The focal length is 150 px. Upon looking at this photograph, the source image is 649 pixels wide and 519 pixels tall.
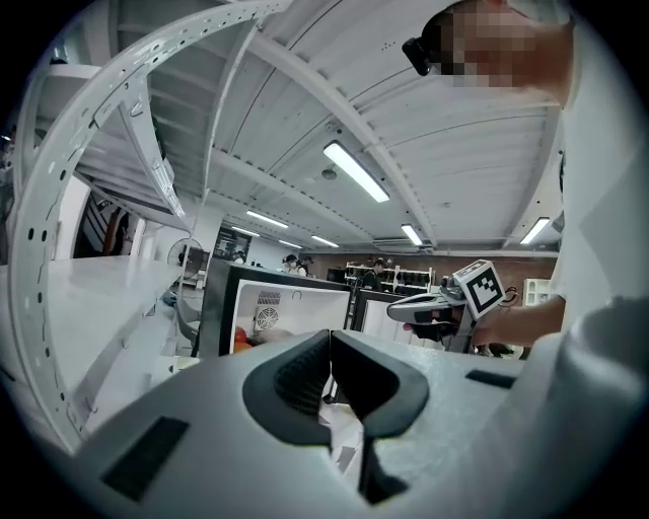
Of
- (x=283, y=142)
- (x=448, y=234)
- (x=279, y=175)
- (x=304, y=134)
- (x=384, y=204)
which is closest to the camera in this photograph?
(x=304, y=134)

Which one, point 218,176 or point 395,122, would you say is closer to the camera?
point 395,122

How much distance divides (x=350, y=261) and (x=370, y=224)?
1453mm

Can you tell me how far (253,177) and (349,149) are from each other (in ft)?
5.80

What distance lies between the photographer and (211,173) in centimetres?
251.6

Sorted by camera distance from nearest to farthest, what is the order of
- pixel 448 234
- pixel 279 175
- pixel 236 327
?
1. pixel 236 327
2. pixel 279 175
3. pixel 448 234

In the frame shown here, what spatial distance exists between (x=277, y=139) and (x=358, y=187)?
58.30 inches

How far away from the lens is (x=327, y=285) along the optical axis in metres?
0.46

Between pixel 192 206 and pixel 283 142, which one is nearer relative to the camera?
pixel 283 142

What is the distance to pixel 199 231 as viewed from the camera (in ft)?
12.30

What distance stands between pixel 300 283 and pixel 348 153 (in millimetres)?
1562

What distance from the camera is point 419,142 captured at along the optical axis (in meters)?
1.33

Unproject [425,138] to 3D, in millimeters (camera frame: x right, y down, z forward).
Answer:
(1070, -1297, 1249)

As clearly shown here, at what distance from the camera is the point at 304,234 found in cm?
454.1

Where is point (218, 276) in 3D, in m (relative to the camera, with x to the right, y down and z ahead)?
(-0.248, 0.044, 0.306)

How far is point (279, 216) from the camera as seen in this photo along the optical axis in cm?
416.8

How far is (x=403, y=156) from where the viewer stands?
5.286 feet

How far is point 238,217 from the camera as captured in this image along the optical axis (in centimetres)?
406.7

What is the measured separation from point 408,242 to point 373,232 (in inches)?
41.08

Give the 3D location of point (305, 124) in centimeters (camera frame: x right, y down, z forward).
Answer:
(-24.6, -153.2, 142.9)

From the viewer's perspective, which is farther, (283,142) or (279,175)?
(279,175)

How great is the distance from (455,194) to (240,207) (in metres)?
4.87

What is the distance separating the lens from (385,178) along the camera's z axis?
6.925ft
